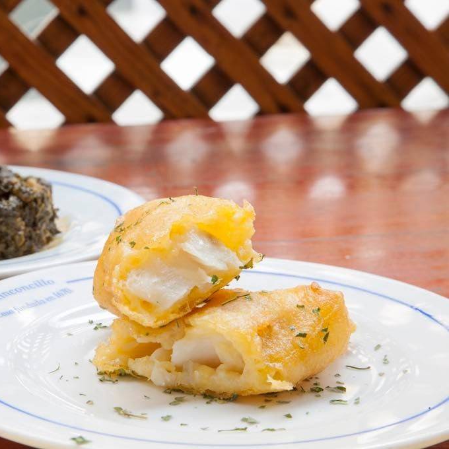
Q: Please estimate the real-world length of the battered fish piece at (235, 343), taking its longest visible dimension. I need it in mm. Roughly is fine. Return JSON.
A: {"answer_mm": 80}
